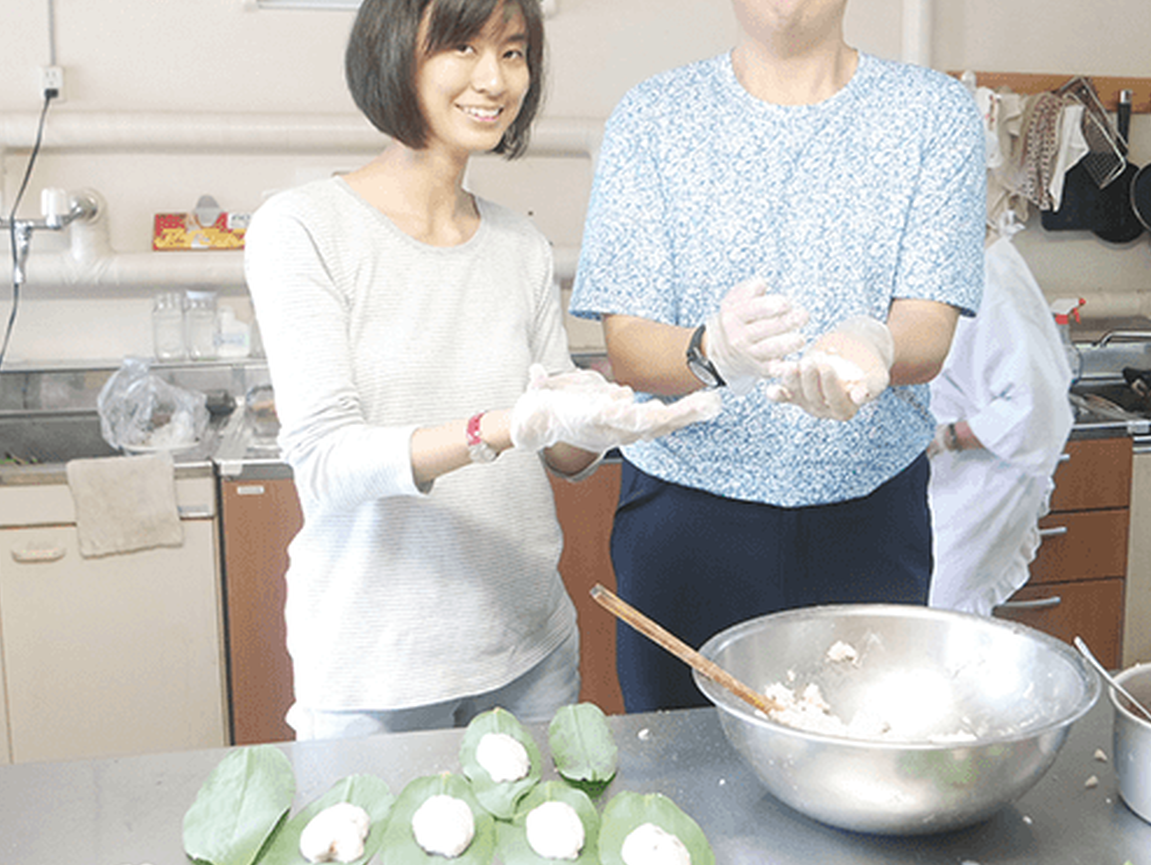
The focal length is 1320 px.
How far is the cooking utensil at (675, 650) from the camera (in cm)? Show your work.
Opposite edges: (590, 591), (777, 716)
Real size ≈ 20.6 cm
Size in pixels = √((777 - 590)² + (716 - 591)²) = 225 px
Depth = focal length × real size / size in pixels = 1320 × 20.6 / 225 = 120.9 cm
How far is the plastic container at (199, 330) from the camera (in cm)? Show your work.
Opposite edges: (201, 290), (201, 361)
Real size ≈ 17.9 cm
Size in pixels = 361 - 290 = 71 px
Depth = focal length × real size / size in pixels = 1320 × 17.9 / 71 = 332.8 cm
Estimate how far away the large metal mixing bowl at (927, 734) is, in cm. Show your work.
Opposite edges: (699, 688), (1104, 688)
Real size ≈ 38.8 cm
Size in pixels = 1104 - 699 = 405 px
Depth = focal length × real size / size in pixels = 1320 × 38.8 / 405 = 126.5 cm
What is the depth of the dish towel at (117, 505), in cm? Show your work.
Opposite edges: (74, 510), (176, 496)
Real size ≈ 21.7 cm
Size in pixels = √((176 - 74)² + (510 - 496)²) = 103 px
Depth = focal length × real size / size in pixels = 1320 × 21.7 / 103 = 278.1 cm
